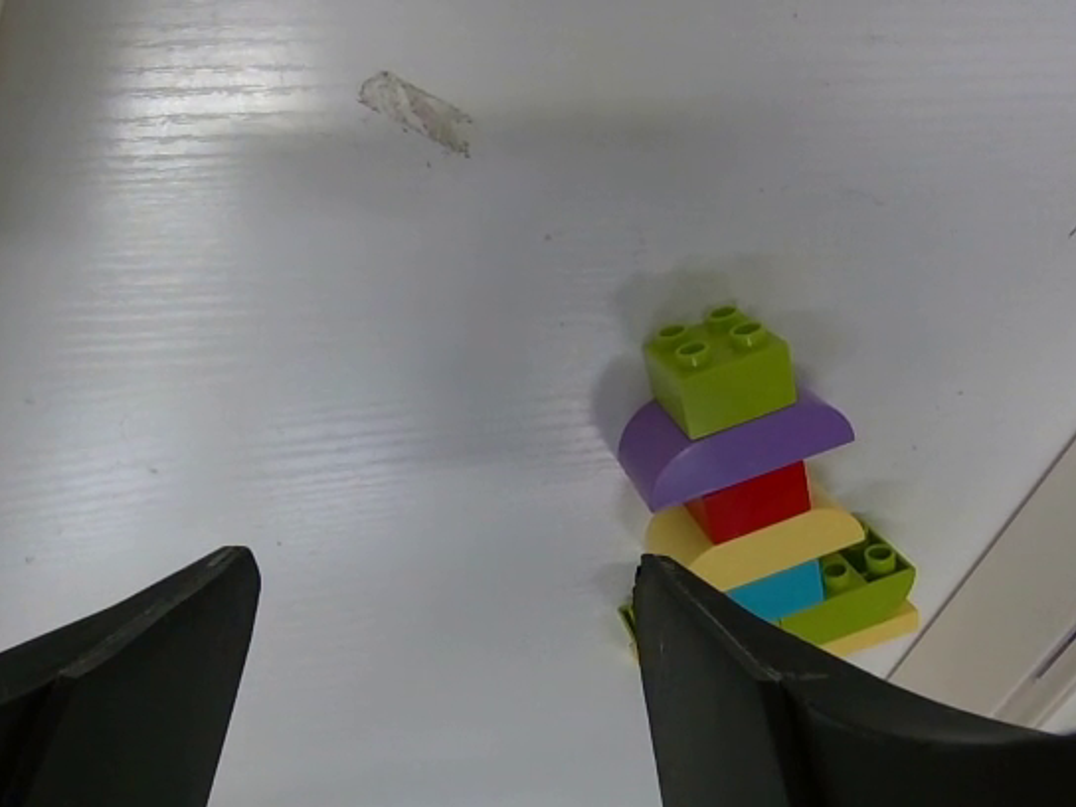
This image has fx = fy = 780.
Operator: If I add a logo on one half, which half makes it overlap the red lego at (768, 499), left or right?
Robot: right
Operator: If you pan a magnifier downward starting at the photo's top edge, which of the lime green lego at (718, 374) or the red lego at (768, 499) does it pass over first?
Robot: the lime green lego
